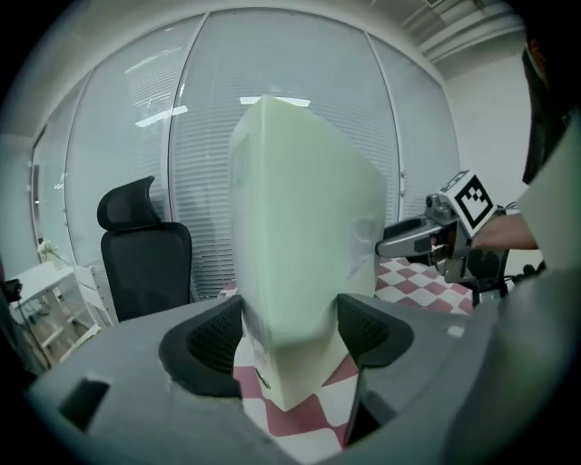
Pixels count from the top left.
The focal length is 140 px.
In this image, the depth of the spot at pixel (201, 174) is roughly 453 millimeters.
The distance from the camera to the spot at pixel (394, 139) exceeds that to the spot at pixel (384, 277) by 101 millimeters.
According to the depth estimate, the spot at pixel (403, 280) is 416 millimeters from the camera.
